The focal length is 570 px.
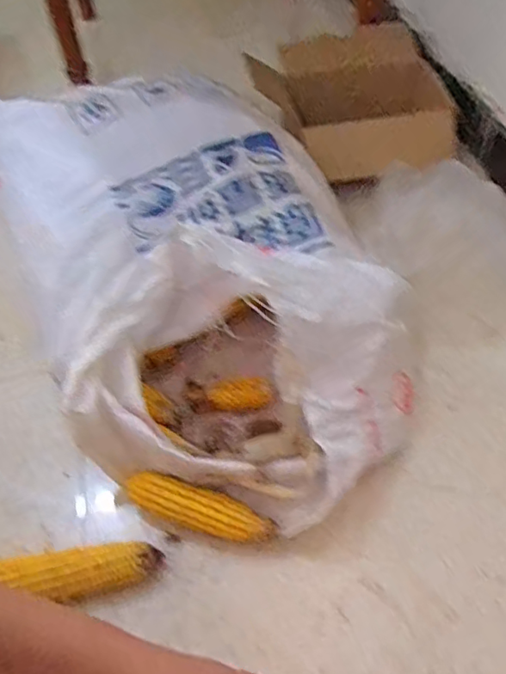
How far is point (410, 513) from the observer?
0.689 meters

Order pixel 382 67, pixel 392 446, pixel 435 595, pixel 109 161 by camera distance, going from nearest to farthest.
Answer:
pixel 435 595
pixel 392 446
pixel 109 161
pixel 382 67

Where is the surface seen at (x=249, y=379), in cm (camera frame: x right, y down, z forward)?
(-0.4, 6.0, 79.9)

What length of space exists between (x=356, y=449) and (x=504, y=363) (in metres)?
0.302

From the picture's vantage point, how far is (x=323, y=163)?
3.686ft

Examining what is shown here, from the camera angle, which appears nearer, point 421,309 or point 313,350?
point 313,350

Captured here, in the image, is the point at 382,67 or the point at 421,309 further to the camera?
the point at 382,67

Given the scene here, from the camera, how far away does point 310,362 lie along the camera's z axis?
0.652 m

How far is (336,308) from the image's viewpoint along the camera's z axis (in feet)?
2.159

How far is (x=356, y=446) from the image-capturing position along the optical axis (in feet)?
2.203

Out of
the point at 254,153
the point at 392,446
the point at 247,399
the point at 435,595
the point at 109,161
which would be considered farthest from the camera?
the point at 109,161

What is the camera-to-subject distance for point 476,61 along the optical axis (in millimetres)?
1255

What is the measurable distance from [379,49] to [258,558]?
1.051m

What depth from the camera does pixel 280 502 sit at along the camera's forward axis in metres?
0.661

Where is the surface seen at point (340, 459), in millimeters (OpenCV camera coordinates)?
(102, 143, 665)

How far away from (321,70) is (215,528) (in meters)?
0.970

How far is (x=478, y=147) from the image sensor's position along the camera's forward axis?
114.6 centimetres

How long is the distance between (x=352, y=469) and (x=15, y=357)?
53.8 centimetres

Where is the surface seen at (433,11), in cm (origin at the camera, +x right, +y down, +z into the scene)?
(38.7, -70.0, 124.6)

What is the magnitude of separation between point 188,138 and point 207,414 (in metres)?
0.494

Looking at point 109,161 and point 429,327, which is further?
point 109,161

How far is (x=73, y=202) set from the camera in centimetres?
89.1

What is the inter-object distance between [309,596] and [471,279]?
0.495 m
